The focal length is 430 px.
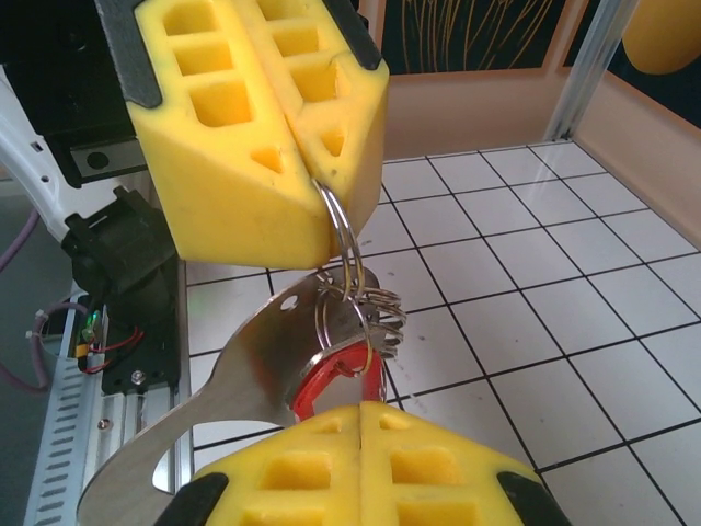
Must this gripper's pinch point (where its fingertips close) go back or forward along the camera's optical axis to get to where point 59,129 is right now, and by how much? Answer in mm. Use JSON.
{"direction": "forward", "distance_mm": 25}

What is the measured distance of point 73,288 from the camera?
1.649 feet

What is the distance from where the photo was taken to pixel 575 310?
52.6 centimetres

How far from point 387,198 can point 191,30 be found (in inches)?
22.75

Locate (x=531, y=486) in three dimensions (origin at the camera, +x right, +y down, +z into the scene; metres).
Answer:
(0.025, 0.030, 0.060)

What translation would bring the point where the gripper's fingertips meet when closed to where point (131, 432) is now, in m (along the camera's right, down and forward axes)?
(-0.202, 0.117, 0.301)

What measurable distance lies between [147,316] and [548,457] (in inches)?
16.38

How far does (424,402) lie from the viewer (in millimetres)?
434

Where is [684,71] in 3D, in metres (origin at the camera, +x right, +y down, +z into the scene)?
(0.500, -0.293, 0.642)

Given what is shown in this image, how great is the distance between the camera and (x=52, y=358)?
1.449 feet

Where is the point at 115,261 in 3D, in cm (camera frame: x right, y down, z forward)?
(-20.2, -0.5, 37.0)

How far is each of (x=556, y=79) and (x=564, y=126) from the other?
101mm

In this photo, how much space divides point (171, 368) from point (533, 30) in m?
0.75

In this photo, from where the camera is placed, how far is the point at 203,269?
0.54 m

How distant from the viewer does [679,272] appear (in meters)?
0.58

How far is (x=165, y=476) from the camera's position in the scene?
37.1 cm

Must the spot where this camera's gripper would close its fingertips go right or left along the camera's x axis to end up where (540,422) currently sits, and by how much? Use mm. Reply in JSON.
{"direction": "right", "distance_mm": 186}

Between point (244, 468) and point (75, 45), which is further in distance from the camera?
point (75, 45)

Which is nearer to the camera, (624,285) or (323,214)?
(323,214)

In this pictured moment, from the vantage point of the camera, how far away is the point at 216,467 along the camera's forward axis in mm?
67

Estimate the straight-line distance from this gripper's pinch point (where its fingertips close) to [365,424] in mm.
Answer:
16

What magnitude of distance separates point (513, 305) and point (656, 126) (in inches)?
17.36

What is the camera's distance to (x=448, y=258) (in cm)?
57.6

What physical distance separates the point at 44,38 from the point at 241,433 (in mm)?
367

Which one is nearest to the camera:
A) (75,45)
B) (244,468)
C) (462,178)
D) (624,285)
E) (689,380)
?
(244,468)

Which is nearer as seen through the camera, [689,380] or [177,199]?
[177,199]

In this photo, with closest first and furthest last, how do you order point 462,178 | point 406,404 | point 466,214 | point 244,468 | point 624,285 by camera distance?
point 244,468
point 406,404
point 624,285
point 466,214
point 462,178
